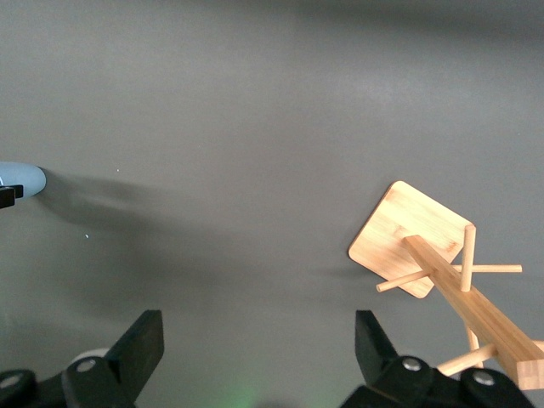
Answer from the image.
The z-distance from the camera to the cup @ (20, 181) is 22.3 inches.
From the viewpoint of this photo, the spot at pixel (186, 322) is 25.5 inches away.
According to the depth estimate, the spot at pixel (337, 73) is 21.2 inches from the camera.
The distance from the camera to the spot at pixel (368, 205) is 22.4 inches.
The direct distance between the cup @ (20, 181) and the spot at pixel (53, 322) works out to 12.3 inches.
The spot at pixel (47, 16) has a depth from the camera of 22.8 inches.
